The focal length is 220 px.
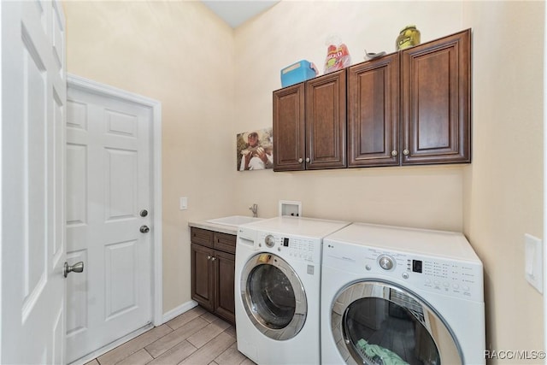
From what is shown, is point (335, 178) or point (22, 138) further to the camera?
point (335, 178)

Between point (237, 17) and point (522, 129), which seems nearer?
point (522, 129)

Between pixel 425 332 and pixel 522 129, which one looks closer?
pixel 522 129

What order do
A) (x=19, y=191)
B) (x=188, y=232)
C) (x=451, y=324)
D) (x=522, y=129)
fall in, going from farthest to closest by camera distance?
1. (x=188, y=232)
2. (x=451, y=324)
3. (x=522, y=129)
4. (x=19, y=191)

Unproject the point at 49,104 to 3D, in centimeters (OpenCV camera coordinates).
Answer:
(-77, -27, 76)

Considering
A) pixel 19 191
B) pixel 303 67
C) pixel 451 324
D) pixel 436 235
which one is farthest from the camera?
pixel 303 67

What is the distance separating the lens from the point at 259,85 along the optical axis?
8.39 ft

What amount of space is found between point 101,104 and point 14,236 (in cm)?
167

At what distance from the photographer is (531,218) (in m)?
0.56

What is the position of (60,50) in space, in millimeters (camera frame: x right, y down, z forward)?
(-1007, -626, 1036)

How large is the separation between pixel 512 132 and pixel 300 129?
1.30 meters

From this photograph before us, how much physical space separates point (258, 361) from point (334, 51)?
235 cm

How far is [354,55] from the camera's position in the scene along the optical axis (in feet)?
6.27

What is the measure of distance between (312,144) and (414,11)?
1.24 m

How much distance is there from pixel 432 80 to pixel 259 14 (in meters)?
2.16

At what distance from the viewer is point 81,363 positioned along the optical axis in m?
1.57

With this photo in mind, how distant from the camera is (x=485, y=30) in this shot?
980 mm

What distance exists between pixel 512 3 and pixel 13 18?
1.33 meters

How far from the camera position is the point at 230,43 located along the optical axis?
2781mm

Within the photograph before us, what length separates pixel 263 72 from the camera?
252 centimetres

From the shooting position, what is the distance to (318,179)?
211 centimetres

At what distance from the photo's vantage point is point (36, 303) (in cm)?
59

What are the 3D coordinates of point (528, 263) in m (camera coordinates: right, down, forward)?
(0.65, 0.21, 0.56)
